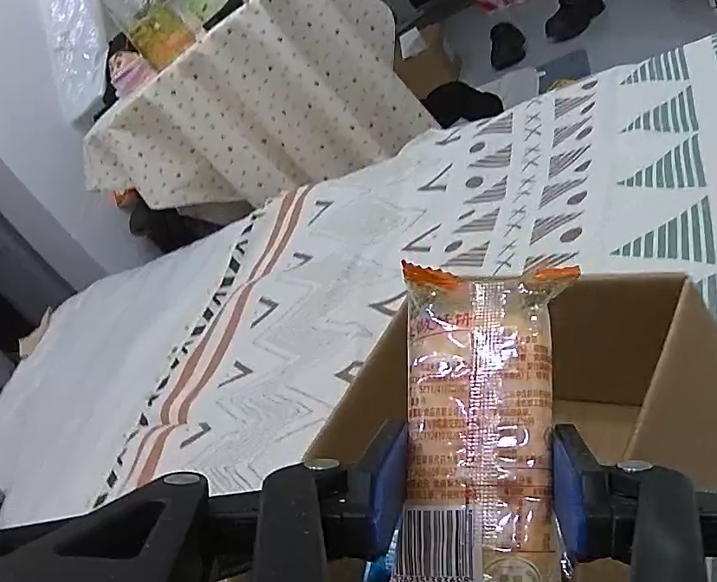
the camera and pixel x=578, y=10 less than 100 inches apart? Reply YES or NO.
YES

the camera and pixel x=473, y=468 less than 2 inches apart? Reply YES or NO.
NO

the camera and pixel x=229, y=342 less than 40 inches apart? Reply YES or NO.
YES

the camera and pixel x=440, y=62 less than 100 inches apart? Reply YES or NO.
YES

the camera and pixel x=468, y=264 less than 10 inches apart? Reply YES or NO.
NO

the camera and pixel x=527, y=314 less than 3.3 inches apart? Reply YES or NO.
NO

